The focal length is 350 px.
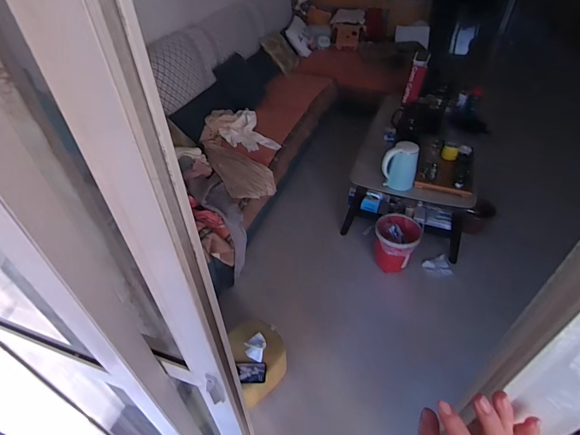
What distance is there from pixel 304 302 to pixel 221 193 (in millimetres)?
949

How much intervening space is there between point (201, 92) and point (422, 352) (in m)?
2.196

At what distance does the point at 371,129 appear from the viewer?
7.785ft

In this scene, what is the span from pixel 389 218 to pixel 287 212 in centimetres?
75.3

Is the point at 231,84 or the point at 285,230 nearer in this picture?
the point at 285,230

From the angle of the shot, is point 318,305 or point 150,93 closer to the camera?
point 150,93

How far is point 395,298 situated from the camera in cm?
192.1

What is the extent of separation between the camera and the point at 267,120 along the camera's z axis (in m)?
2.554

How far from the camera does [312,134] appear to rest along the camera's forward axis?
2691mm

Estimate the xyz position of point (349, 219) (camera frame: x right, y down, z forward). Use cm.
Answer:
(37.6, 1.1, 218.1)

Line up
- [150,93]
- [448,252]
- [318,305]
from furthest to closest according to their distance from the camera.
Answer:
[318,305]
[448,252]
[150,93]

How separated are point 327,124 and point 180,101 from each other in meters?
1.107

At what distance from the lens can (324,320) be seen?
2205 millimetres

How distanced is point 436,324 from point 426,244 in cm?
56.4

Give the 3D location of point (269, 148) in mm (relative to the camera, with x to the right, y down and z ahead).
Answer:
(-133, -455, 2304)

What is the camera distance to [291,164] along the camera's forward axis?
2.427m

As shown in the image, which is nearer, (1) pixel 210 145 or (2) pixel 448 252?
(2) pixel 448 252

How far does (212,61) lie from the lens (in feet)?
8.676

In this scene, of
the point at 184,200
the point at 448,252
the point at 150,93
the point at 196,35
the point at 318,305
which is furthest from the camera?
the point at 196,35

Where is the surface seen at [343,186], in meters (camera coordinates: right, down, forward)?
(0.341, -0.194, 2.211)

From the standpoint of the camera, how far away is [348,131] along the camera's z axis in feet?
8.403

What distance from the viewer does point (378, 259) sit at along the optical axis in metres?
2.017

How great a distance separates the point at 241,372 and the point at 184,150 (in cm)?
129.5
